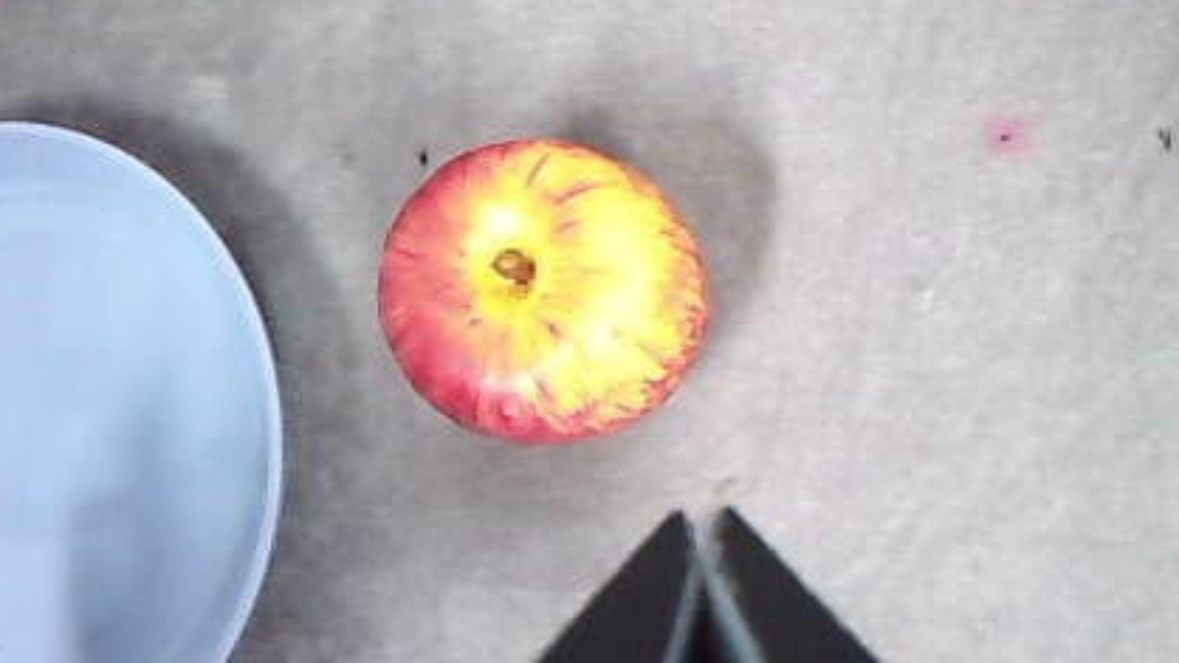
Can I get the width of the apple? (Unit: centimeters) Round it.
8
what is distance of the apple to the camera
(Unit: centimeters) Round it.
29
